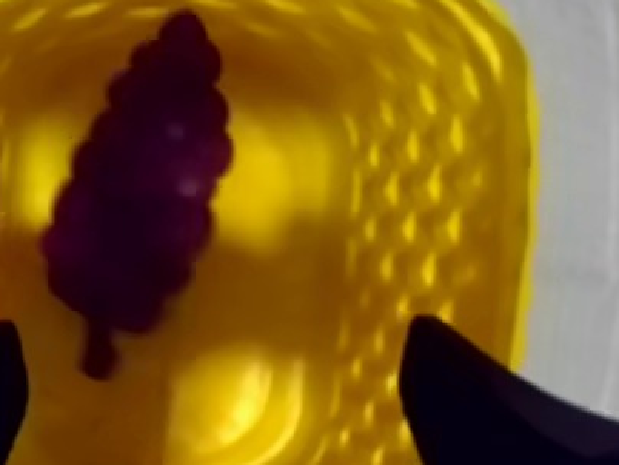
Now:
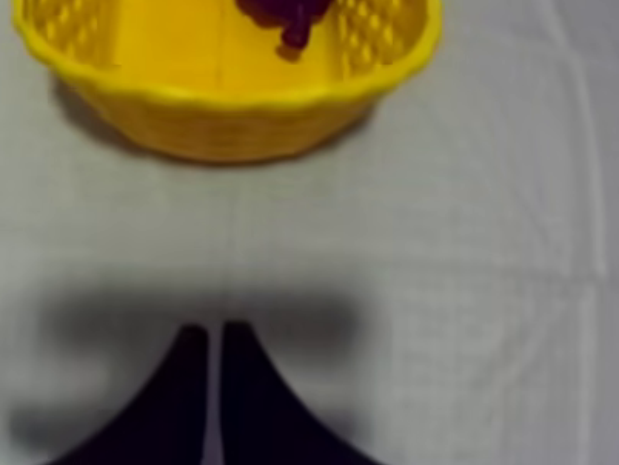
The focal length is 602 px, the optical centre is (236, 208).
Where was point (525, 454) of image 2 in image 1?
out of view
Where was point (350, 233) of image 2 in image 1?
out of view
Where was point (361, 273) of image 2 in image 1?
out of view
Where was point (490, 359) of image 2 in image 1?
out of view
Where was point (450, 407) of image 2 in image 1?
out of view
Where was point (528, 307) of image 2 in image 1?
out of view
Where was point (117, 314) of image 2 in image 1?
out of view
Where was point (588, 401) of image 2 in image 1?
out of view
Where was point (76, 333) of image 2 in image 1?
out of view
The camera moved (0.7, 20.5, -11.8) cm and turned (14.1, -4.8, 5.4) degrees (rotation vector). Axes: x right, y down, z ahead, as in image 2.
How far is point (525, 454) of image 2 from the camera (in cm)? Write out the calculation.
Match in image 1: out of view, so can't triangulate
Estimated depth ≈ 28.2 cm
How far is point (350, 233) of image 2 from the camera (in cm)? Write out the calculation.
Match in image 1: out of view, so can't triangulate
Estimated depth ≈ 31.1 cm
